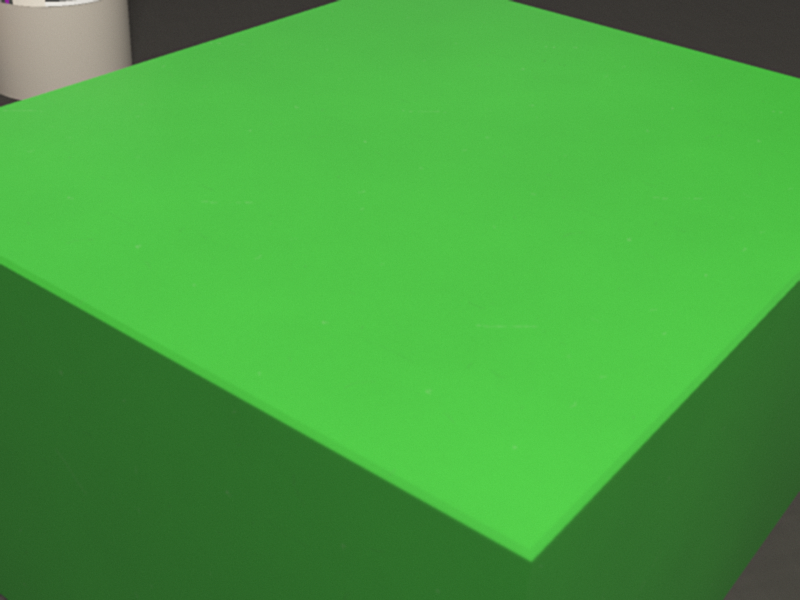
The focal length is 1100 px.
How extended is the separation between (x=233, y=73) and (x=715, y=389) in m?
0.135

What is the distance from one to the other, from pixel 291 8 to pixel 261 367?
45.4 centimetres

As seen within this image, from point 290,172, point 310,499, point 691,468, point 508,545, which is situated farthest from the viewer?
point 290,172

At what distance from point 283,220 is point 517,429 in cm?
6.5

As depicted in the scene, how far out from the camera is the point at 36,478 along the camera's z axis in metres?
0.197

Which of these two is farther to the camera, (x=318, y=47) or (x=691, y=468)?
(x=318, y=47)

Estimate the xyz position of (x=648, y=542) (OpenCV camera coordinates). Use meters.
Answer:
(0.038, 0.037, 0.167)

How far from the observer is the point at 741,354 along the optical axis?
17.0 cm

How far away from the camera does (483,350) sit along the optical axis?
160 mm

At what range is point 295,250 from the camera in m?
0.181

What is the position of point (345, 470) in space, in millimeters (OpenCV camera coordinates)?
(-7, 22, 140)

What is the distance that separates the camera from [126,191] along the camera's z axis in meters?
0.196

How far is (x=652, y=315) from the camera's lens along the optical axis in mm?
170

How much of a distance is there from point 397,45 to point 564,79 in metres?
0.043

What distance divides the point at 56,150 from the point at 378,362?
9.0 cm

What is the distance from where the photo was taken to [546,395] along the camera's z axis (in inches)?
5.96

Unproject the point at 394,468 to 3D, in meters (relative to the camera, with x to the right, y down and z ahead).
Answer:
(-0.001, 0.021, 0.137)

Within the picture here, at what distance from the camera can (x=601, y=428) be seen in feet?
0.478

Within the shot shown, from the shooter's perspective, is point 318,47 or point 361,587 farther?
point 318,47

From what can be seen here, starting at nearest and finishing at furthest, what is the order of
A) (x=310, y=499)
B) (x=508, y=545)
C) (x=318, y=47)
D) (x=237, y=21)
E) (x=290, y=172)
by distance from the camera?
1. (x=508, y=545)
2. (x=310, y=499)
3. (x=290, y=172)
4. (x=318, y=47)
5. (x=237, y=21)

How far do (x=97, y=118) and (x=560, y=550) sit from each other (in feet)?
0.451

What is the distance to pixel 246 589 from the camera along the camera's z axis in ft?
0.548
